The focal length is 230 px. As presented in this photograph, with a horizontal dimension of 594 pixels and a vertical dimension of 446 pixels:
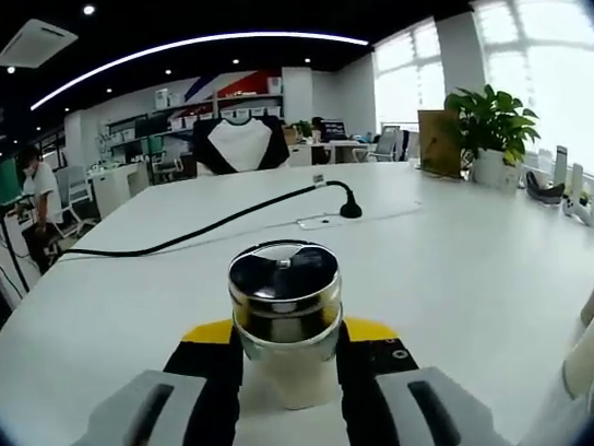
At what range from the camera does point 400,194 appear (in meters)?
0.496

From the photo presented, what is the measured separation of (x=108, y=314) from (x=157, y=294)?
6.1cm

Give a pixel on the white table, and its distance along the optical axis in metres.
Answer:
(459,277), 0.195 metres

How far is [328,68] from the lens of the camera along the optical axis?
451.0 centimetres

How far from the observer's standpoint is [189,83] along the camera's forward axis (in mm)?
4043

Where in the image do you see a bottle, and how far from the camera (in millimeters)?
[285, 321], 73 millimeters

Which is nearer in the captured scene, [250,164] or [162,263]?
[162,263]

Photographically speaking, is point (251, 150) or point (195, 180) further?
point (251, 150)

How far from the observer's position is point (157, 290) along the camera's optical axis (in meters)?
0.198

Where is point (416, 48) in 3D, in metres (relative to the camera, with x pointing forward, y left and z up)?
(2.267, -1.764, 2.514)

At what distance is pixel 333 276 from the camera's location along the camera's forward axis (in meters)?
0.080

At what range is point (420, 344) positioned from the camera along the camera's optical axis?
13.0 cm

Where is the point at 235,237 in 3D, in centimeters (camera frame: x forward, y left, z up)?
(31.3, 8.6, -2.1)

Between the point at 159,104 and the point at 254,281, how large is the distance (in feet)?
17.486

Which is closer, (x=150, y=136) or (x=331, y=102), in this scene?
(x=150, y=136)

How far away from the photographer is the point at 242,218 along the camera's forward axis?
38.5 centimetres

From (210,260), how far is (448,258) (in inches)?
11.28

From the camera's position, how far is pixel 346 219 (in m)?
0.360

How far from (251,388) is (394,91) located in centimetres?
407.9
